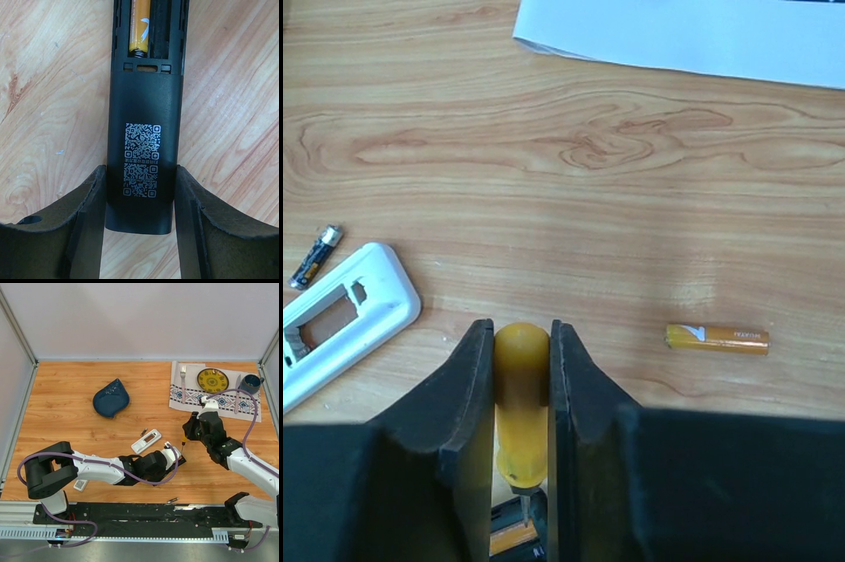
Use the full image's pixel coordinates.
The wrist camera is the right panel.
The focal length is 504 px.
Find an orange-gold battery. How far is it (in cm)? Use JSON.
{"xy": [718, 337], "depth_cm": 21.7}
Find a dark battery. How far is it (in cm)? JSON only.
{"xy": [314, 257], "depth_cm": 28.7}
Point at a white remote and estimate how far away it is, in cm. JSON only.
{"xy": [321, 332], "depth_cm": 28.1}
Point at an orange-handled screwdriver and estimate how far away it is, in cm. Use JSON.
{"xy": [520, 388], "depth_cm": 12.6}
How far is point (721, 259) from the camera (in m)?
0.229
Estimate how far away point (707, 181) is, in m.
0.235
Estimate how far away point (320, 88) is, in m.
0.312
